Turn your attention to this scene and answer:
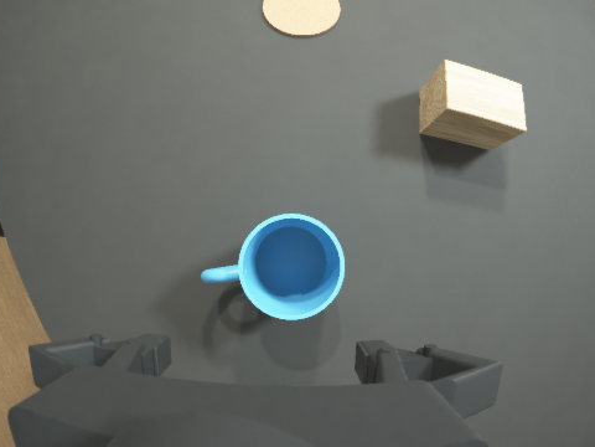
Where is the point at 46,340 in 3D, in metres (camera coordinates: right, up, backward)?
(-1.022, -0.485, -1.040)

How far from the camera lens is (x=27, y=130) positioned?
317 mm

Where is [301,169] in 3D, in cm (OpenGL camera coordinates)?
(0.4, 5.2, -32.1)

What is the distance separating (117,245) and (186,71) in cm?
20.1

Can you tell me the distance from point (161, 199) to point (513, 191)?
0.38 meters

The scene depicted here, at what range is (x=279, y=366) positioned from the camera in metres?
0.31

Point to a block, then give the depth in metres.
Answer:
(471, 107), 0.259 metres

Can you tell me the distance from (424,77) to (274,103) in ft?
0.56

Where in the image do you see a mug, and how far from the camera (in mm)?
(286, 267), 310 mm

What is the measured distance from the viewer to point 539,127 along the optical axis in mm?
334

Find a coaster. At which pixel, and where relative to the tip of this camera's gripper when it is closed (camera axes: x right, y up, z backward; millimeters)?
(301, 16), offset (21, 284, -212)

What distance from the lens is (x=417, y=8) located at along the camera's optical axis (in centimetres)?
34.1

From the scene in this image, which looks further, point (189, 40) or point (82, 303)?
point (189, 40)

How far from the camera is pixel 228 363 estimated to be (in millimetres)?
305

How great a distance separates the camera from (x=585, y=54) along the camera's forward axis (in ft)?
1.15

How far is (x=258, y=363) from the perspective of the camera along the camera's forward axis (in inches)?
12.03

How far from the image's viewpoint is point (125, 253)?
31.0 cm

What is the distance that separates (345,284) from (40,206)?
35.5 cm
